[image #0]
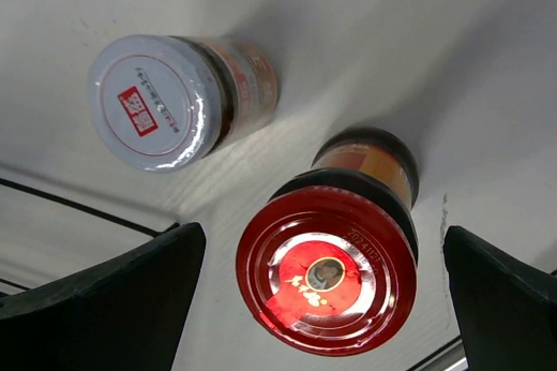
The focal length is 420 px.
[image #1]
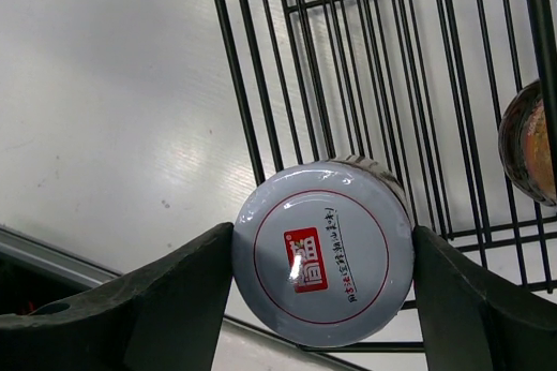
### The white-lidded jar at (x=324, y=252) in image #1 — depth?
5.4 inches

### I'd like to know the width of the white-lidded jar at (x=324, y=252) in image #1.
2.4 inches

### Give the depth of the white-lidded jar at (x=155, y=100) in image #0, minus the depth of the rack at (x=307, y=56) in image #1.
-6.5 inches

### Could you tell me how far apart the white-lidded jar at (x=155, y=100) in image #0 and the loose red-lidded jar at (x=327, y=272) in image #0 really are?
4.3 inches

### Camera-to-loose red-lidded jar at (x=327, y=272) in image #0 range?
5.8 inches

